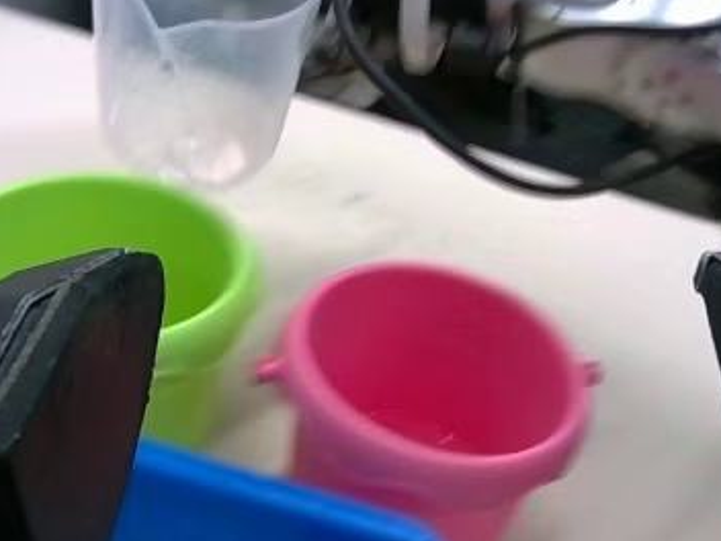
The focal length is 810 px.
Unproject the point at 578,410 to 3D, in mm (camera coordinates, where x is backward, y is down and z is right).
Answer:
(-302, 53, 83)

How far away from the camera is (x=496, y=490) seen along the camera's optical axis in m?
0.26

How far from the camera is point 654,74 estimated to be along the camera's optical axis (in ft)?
1.15

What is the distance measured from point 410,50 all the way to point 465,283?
11.7 centimetres

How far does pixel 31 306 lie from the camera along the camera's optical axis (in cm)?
7.2

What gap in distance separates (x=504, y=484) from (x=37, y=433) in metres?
0.22

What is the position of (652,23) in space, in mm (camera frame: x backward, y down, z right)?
(-330, -101, 119)

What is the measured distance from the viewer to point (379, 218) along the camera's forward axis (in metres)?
0.55

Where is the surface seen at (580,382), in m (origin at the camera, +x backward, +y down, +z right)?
(-0.313, 0.043, 0.086)

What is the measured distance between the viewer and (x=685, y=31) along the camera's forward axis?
1.056 ft

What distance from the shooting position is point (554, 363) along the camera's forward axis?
1.068 feet

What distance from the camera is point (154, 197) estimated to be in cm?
33.9

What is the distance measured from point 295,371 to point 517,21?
18.5cm

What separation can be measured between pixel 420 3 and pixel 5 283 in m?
0.31

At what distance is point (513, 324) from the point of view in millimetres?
330

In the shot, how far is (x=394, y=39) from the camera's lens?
38.1cm
